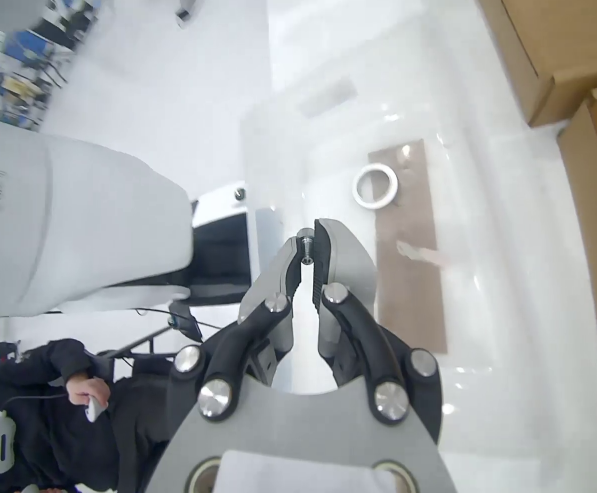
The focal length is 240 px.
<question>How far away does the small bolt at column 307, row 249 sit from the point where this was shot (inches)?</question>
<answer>4.9 in</answer>
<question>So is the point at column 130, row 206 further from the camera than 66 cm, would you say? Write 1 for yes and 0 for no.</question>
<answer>0</answer>
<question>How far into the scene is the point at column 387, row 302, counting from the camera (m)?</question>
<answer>0.250 m</answer>
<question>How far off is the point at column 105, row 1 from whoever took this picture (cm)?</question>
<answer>253.3 cm</answer>
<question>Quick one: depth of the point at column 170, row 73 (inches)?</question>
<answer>66.8 in</answer>
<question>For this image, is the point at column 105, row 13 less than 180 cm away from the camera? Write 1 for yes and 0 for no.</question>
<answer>0</answer>
